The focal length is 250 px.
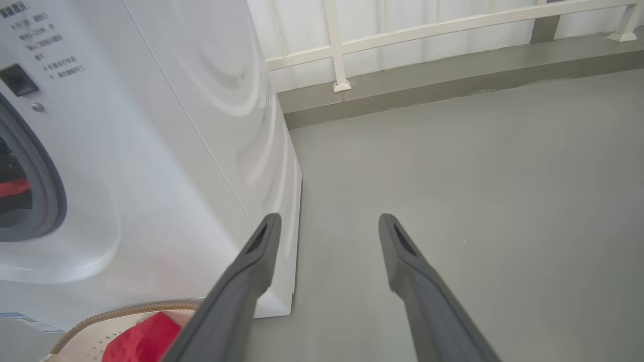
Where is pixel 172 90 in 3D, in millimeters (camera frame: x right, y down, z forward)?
(-131, -79, 214)

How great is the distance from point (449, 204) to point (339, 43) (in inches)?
26.07

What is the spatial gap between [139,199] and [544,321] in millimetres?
570

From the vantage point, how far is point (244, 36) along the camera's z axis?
41.2 centimetres

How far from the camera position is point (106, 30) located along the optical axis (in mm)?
156

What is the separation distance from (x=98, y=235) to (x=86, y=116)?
204mm

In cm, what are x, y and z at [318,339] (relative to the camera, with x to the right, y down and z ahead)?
(-0.5, 27.3, 41.7)

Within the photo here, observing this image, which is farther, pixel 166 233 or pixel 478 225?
pixel 478 225

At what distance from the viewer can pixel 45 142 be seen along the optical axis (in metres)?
0.22

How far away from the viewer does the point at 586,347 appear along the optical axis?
0.32m

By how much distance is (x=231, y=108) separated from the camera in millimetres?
324

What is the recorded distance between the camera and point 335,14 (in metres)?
0.82

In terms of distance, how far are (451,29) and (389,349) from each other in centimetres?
101.3

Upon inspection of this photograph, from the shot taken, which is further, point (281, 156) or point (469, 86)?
point (469, 86)

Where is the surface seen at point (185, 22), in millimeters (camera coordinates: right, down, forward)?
(-138, -161, 245)

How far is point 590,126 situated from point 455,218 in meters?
0.51

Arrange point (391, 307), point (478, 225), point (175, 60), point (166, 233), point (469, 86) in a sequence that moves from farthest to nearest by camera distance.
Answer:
point (469, 86), point (478, 225), point (391, 307), point (166, 233), point (175, 60)

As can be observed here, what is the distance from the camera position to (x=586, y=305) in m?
0.36

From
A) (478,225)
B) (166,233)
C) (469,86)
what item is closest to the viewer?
(166,233)

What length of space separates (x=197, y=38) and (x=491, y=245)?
22.82 inches

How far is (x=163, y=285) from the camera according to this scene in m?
0.36

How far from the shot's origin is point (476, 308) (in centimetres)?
39.6
